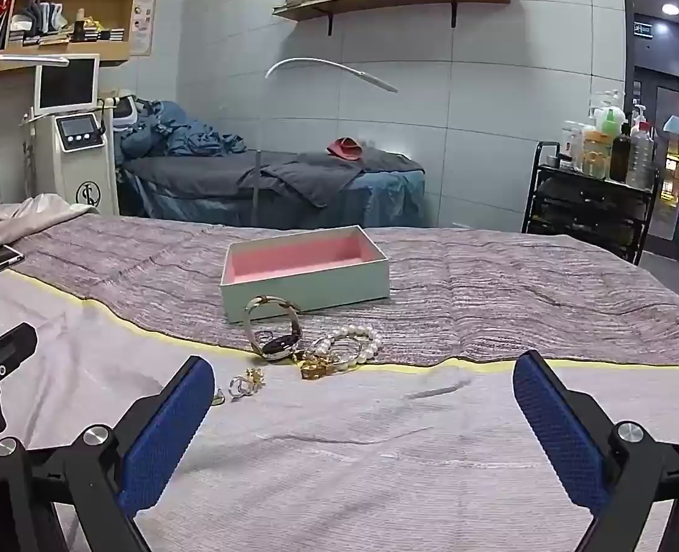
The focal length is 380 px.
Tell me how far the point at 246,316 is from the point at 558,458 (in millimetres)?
323

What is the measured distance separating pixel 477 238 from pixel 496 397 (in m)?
0.41

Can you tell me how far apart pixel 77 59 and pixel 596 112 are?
2.15m

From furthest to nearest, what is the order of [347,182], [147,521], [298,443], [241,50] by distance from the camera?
[241,50]
[347,182]
[298,443]
[147,521]

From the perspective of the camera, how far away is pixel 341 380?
12.62 inches

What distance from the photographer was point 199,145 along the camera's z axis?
74.17 inches

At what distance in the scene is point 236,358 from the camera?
36.1cm

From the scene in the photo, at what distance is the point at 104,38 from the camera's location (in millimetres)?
1395

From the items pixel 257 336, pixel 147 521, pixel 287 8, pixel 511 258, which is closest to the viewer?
pixel 147 521

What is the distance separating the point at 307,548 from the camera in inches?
6.71

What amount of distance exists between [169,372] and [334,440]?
7.29 inches

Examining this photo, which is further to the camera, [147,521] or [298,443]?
[298,443]

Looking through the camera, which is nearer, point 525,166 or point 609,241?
point 609,241

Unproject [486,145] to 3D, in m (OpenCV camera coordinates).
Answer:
(0.602, -0.533, 1.400)

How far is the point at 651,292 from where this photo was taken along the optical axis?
411mm

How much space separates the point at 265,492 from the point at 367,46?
1.85 m

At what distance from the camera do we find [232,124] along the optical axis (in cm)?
232.7

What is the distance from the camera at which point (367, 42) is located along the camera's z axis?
1559 mm

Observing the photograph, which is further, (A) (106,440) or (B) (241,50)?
(B) (241,50)

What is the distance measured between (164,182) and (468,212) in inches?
55.77

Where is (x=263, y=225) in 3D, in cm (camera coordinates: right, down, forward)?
(-24.6, -16.1, 119.7)

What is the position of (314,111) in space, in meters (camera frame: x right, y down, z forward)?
(-0.146, -0.879, 1.883)

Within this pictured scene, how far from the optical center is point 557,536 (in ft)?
0.50
